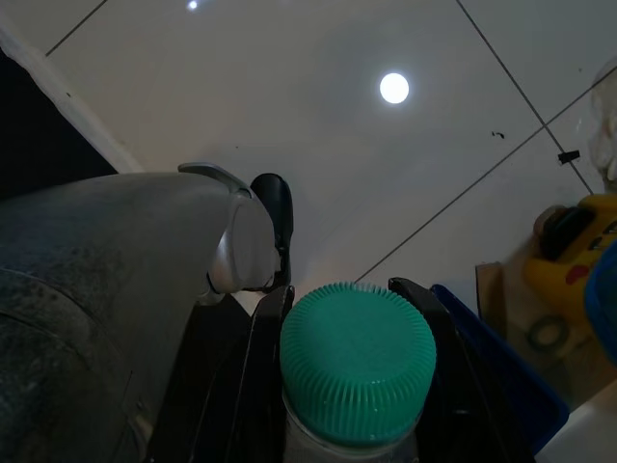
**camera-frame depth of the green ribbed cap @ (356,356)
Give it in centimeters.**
The green ribbed cap @ (356,356) sits about 6.6 centimeters away.

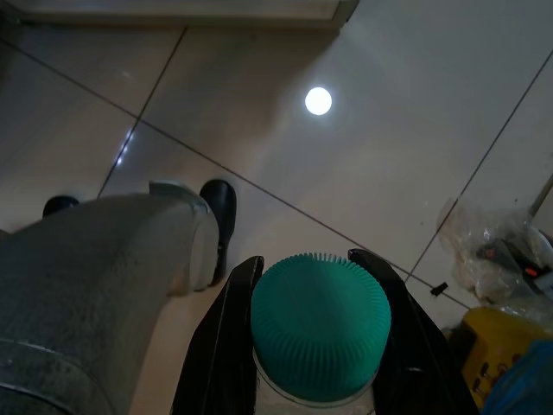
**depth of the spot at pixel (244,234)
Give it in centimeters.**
The spot at pixel (244,234) sits about 64.8 centimeters away.

